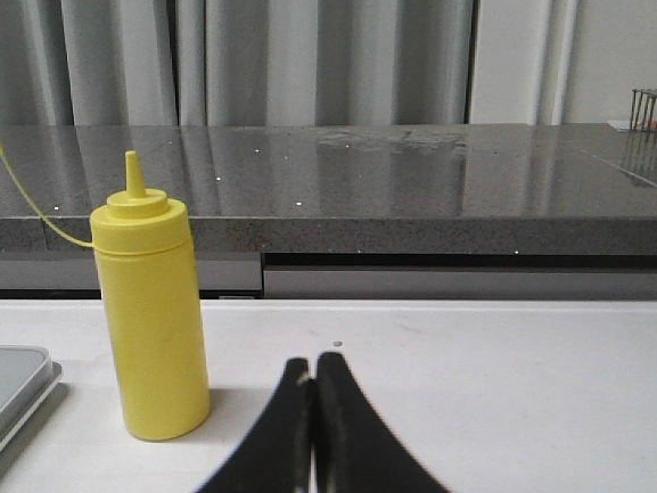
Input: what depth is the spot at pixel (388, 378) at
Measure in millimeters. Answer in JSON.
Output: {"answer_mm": 473}
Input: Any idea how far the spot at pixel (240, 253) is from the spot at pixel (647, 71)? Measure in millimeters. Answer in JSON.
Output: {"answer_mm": 931}
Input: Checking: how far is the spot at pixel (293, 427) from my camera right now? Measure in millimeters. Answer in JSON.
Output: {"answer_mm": 84}
